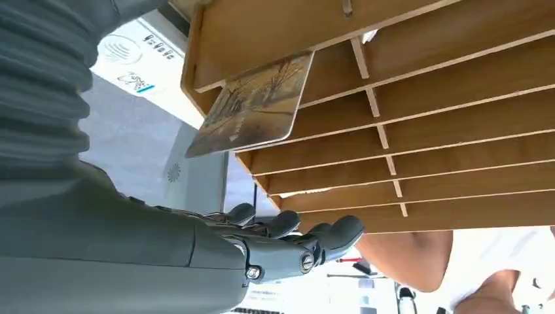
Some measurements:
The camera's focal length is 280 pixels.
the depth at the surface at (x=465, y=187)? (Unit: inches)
7.5 in
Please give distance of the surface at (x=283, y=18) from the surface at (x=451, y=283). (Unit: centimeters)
69.2 cm
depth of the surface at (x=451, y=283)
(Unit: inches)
24.3 in
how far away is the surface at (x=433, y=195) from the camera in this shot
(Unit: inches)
7.8 in
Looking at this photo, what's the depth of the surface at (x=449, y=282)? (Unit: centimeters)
61.7 cm
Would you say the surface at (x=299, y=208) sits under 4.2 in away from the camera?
Nope
